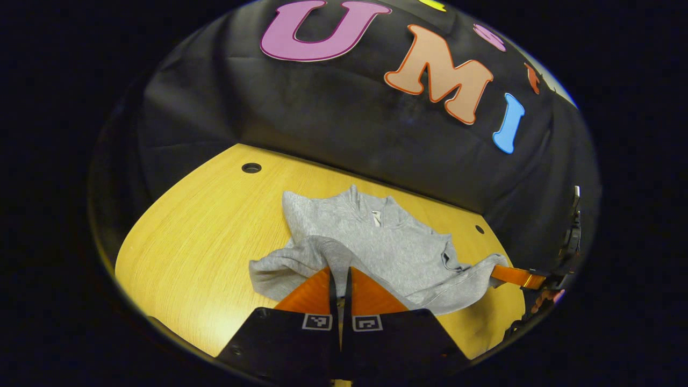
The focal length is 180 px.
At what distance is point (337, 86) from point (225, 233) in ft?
1.401

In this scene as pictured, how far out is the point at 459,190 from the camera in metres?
0.521

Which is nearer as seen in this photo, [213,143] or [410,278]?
[410,278]

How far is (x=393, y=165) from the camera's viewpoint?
480 mm

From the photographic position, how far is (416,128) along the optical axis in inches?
15.88

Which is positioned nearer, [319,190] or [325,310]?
[325,310]

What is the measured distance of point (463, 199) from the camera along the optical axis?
1.804 feet

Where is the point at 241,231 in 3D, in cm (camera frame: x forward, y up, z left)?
(23.9, -6.1, 16.7)

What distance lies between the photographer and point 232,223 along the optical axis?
244 mm

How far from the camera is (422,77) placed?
0.299 metres

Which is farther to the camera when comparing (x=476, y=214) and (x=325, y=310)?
(x=476, y=214)

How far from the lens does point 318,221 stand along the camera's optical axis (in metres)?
0.287

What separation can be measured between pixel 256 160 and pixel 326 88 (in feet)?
0.938

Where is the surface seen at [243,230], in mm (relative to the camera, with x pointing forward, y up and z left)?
(242, -59, 164)

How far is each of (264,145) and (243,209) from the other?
0.281 meters

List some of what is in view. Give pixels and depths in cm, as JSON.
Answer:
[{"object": "yellow wooden table", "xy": [204, 236], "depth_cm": 19.9}, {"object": "grey sweatshirt", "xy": [376, 242], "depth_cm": 30.3}]

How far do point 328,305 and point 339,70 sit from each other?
0.475 meters

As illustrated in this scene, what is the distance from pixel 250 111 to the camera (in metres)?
0.380
